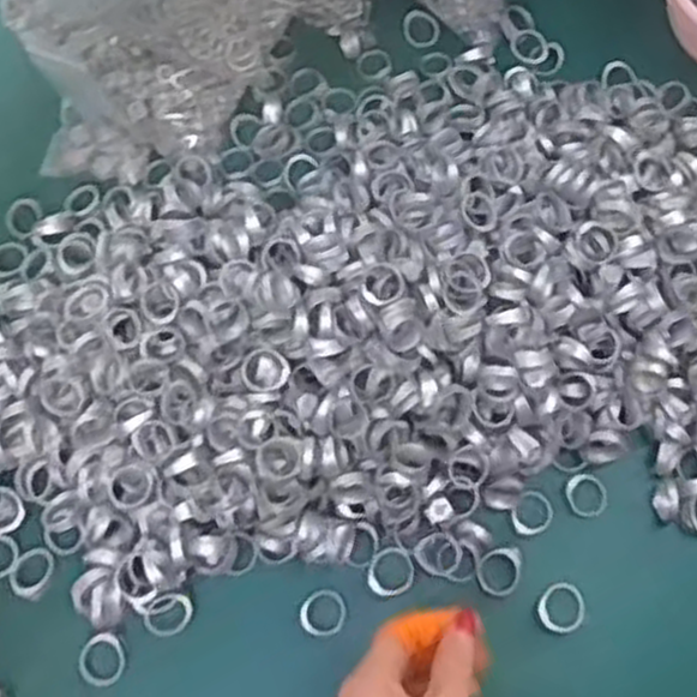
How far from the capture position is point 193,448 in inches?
23.83

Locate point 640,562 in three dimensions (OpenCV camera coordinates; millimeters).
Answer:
(176, 123, 592)

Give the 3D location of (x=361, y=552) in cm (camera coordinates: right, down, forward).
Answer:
(1.1, 11.5, 60.9)

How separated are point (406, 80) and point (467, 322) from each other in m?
0.200

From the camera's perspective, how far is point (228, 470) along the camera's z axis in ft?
1.953

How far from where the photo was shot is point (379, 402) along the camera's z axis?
0.586 metres

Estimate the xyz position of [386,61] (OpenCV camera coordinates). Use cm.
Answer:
(2.8, -21.0, 68.1)

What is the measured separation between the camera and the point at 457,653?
511mm

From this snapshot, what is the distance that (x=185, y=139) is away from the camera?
667 mm

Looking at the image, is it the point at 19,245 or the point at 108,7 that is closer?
the point at 108,7

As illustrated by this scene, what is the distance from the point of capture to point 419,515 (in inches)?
23.25

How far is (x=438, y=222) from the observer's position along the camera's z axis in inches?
23.67

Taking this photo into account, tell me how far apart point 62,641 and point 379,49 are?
424 millimetres

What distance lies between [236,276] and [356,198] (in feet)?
0.314

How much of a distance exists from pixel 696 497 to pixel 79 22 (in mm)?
506

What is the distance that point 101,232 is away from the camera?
0.647 m

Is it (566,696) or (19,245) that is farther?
(19,245)

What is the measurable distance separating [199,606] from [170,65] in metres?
0.335

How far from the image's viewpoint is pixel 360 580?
606mm

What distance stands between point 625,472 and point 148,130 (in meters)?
0.389
